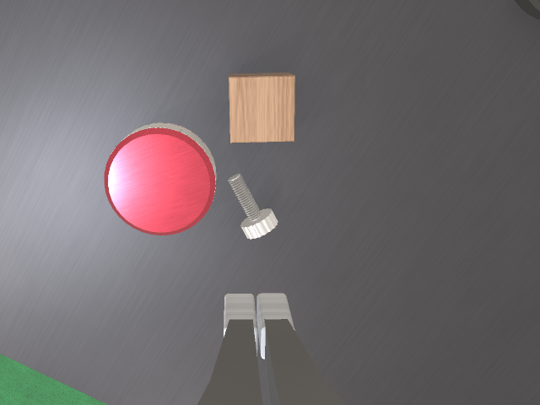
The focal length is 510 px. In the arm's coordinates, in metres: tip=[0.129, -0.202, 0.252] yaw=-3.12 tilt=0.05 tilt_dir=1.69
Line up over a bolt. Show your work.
Bolt: pixel (255, 215)
Where the gripper would land: (238, 146)
Offset right in the picture ≈ 0.013 m
Offset up in the picture ≈ -0.052 m
Picture right, in the arm's axes = (cos(yaw), sin(yaw)) = (cos(-3.12), sin(-3.12)) = (-1.000, -0.022)
Picture up, in the arm's axes = (-sin(yaw), cos(yaw)) = (0.022, -1.000)
Move = offset right * picture right + offset up * picture up = 0.013 * (-1.000, -0.022) + (-0.052) * (0.022, -1.000) = (-0.014, 0.052) m
Target = tip + move = (0.129, -0.202) + (-0.014, 0.052) = (0.115, -0.150) m
Distance to move = sqrt((-0.014)^2 + 0.052^2) = 0.054 m
Lined up before the move (within 0.02 m)? 0.054 >= 0.02, so no
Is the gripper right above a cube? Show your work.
Cube: pixel (261, 107)
Where the gripper would land: (238, 146)
Offset right in the picture ≈ 0.016 m
Offset up in the picture ≈ 0.037 m
Picture right, in the arm's axes = (cos(yaw), sin(yaw)) = (cos(-3.12), sin(-3.12)) = (-1.000, -0.022)
Picture up, in the arm's axes = (-sin(yaw), cos(yaw)) = (0.022, -1.000)
Move = offset right * picture right + offset up * picture up = 0.016 * (-1.000, -0.022) + 0.037 * (0.022, -1.000) = (-0.015, -0.037) m
Target = tip + move = (0.129, -0.202) + (-0.015, -0.037) = (0.114, -0.239) m
Distance to move = sqrt((-0.015)^2 + (-0.037)^2) = 0.040 m
Lined up (within 0.02 m)? 0.040 >= 0.02, so no
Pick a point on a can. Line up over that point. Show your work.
Can: pixel (160, 179)
Where the gripper would land: (238, 146)
Offset right in the picture ≈ -0.059 m
Offset up in the picture ≈ -0.018 m
Picture right, in the arm's axes = (cos(yaw), sin(yaw)) = (cos(-3.12), sin(-3.12)) = (-1.000, -0.022)
Picture up, in the arm's axes = (-sin(yaw), cos(yaw)) = (0.022, -1.000)
Move = offset right * picture right + offset up * picture up = -0.059 * (-1.000, -0.022) + (-0.018) * (0.022, -1.000) = (0.059, 0.019) m
Target = tip + move = (0.129, -0.202) + (0.059, 0.019) = (0.188, -0.183) m
Distance to move = sqrt(0.059^2 + 0.019^2) = 0.062 m
Lined up before the move (within 0.02 m)? 0.062 >= 0.02, so no
